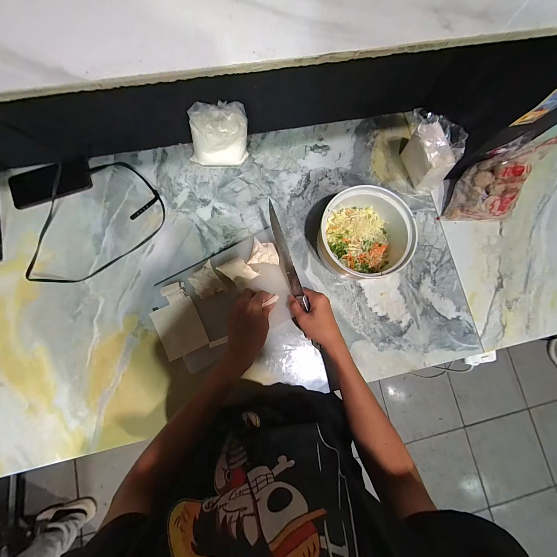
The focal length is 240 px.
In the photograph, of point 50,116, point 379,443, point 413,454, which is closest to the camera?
point 379,443

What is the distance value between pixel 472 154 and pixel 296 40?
44.2cm

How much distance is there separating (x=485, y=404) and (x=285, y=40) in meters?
1.750

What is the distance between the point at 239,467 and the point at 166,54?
45.5cm

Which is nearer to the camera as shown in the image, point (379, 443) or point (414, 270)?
point (379, 443)

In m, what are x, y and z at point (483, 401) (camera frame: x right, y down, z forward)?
(1.076, 0.643, 1.282)

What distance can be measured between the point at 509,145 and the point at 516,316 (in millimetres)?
350

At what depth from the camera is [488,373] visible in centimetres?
130.2

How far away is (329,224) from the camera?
520 mm

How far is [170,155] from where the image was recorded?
55.0 centimetres

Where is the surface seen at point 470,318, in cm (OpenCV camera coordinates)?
(41.4, 8.6, 52.7)

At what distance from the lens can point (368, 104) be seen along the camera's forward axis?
0.552 meters

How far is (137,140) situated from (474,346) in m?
0.840

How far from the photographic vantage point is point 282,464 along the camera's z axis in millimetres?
303

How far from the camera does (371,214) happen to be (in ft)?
1.732

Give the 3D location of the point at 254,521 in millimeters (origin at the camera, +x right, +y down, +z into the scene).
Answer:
(-23, 233, 235)

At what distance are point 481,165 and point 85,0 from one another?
0.642m

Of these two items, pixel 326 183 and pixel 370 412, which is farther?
pixel 326 183

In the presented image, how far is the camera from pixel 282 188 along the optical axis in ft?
1.826

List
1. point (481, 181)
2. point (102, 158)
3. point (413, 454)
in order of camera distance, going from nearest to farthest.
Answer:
point (481, 181) → point (102, 158) → point (413, 454)

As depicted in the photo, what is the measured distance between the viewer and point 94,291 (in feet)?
1.632

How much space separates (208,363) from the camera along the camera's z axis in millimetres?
474

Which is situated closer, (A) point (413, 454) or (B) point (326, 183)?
(B) point (326, 183)
